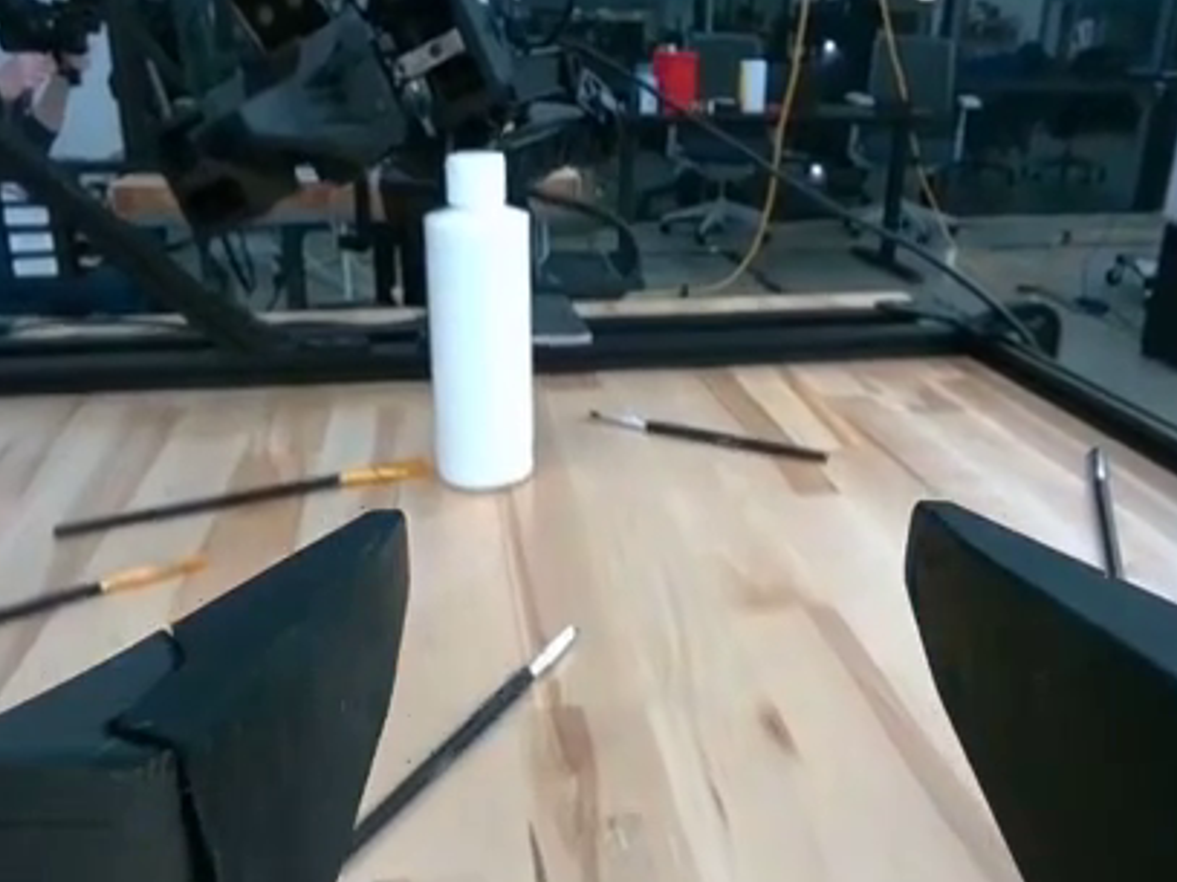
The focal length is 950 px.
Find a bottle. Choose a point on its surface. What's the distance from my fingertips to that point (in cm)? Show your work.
Where the fingertips would meet: pixel (684, 556), depth ≈ 10.9 cm
Bottle: pixel (475, 232), depth ≈ 42.9 cm
Ahead = object depth - fingertip depth = 42.9 - 10.9 = 32.0 cm
Right of the fingertips ≈ -6.4 cm
Down from the fingertips ≈ -9.2 cm
Total distance = sqrt(ahead^2 + right^2 + down^2) = sqrt(32.0^2 + (-6.4)^2 + (-9.2)^2) = 33.9 cm
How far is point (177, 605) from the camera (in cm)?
37.3
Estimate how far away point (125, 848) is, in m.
0.053
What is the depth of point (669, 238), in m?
4.913
